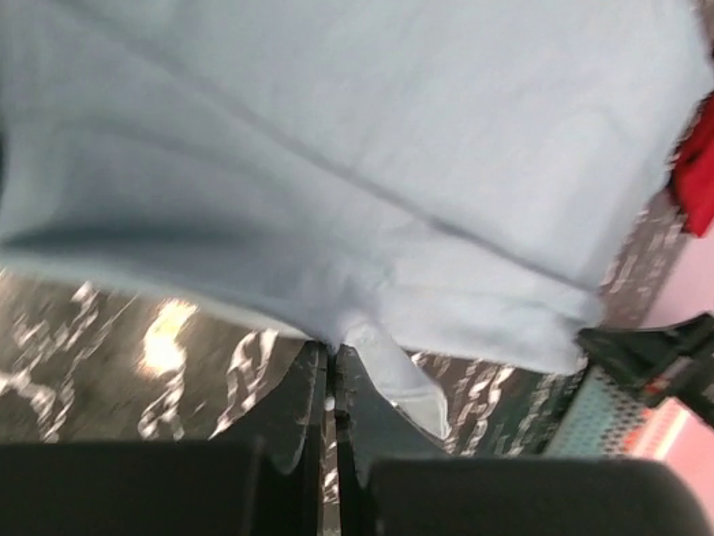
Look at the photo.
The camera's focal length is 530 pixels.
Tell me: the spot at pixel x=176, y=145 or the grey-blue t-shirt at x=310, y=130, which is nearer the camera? the spot at pixel x=176, y=145
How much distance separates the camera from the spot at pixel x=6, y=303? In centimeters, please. about 19.7 cm
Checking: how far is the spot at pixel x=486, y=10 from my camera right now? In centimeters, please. about 31.4 cm
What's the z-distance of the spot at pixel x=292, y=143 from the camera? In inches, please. about 10.0 in
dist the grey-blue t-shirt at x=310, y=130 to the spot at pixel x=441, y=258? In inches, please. about 6.3 in
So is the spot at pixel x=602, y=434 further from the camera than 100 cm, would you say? no
